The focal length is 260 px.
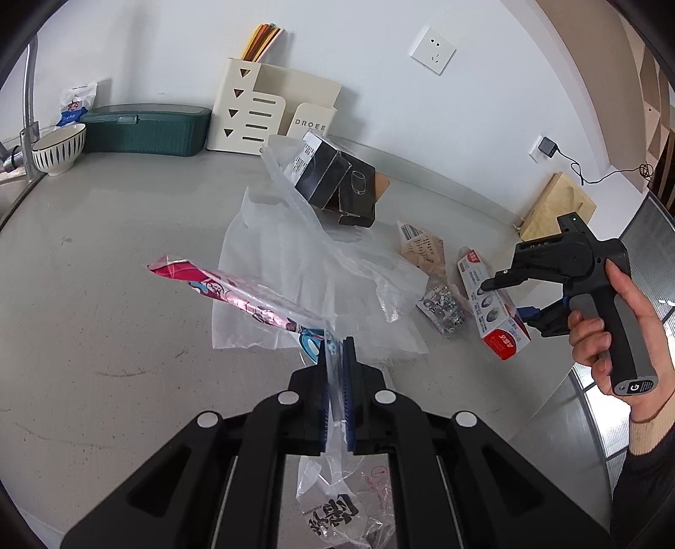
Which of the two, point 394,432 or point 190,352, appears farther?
point 190,352

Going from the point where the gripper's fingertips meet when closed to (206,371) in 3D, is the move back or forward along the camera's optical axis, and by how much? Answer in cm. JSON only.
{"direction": "forward", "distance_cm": 2.5}

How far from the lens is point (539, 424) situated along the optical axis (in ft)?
0.763

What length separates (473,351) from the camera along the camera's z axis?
0.898 feet

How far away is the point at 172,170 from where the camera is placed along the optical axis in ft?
0.972

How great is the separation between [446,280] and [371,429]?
0.328 metres

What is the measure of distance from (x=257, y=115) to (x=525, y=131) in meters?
0.803

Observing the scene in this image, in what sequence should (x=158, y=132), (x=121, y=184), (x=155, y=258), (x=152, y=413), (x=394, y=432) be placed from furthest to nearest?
(x=158, y=132) > (x=121, y=184) > (x=155, y=258) > (x=152, y=413) > (x=394, y=432)

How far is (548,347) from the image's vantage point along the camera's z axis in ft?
1.201

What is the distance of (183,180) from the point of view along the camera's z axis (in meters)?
0.289

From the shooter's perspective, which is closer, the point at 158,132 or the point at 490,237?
the point at 158,132

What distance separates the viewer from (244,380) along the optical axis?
0.533 ft

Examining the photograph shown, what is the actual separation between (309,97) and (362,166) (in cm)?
20.0

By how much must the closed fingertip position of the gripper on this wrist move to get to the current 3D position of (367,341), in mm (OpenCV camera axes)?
(27, 18, 91)

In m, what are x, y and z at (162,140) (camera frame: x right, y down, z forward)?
(-0.273, -0.219, 0.297)

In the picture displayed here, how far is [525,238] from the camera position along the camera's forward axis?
840 mm

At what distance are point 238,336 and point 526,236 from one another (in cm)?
107.4

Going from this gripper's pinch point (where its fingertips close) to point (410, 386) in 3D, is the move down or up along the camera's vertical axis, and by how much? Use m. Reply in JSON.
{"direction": "down", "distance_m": 0.057}

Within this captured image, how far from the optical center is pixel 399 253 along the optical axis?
1.142 feet

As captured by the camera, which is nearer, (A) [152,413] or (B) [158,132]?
(A) [152,413]

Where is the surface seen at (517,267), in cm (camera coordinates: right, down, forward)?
(18.8, -1.4, 22.5)

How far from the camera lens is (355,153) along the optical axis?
539mm

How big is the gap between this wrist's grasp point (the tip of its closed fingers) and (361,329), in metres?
0.098

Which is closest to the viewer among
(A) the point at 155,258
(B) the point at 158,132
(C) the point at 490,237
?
(A) the point at 155,258

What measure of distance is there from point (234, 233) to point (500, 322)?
0.951 feet

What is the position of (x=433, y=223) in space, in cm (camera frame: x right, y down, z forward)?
(19.6, -11.6, 49.7)

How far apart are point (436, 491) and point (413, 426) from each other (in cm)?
2.3
